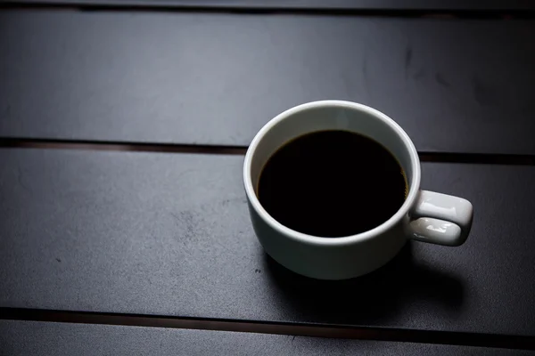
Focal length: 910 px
Is the black coffee's width under 100 mm? Write 1 for yes and 0 for no. -> 1
Width across the cup rim, please. -> 83 mm
With the gripper opened to 200 mm, will the white ceramic cup fit between the fingers? Write 1 for yes and 0 for no. -> 1
Quick one: depth of the white ceramic cup? -> 422 mm
